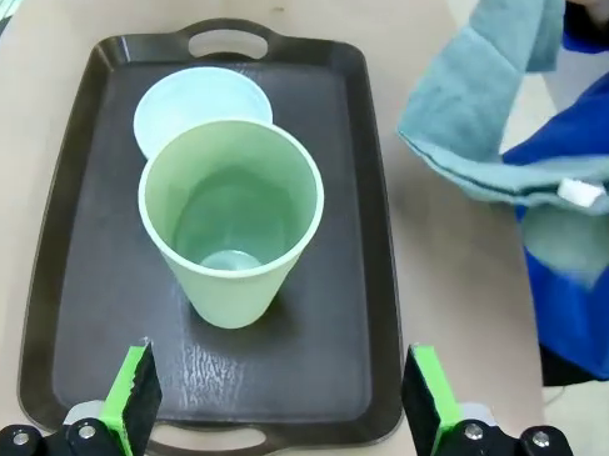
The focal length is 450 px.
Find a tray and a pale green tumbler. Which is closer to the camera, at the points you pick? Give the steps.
Tray: pixel (309, 377), depth ~ 33.2 cm
Pale green tumbler: pixel (231, 194), depth ~ 28.8 cm
Comparison: 28.8 < 33.2
Closer to the camera: pale green tumbler
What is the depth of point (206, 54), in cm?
46.1
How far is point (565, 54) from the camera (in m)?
1.951
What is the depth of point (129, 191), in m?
0.384
